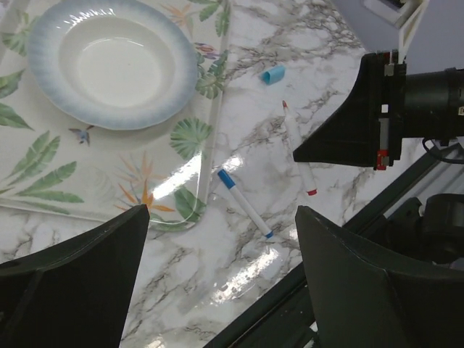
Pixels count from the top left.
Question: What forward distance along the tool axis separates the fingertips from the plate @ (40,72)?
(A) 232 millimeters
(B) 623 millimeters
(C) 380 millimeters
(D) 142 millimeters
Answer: (A)

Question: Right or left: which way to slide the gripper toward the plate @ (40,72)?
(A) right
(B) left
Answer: (B)

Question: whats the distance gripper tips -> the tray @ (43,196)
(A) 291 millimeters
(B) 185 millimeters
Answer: (A)

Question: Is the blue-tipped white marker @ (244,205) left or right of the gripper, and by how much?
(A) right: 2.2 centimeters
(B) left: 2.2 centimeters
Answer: (A)

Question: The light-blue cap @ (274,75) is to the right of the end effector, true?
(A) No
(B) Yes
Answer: (B)

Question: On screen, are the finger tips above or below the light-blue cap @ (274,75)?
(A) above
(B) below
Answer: (B)

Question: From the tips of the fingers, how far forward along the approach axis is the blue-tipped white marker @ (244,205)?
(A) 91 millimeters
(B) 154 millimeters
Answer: (B)

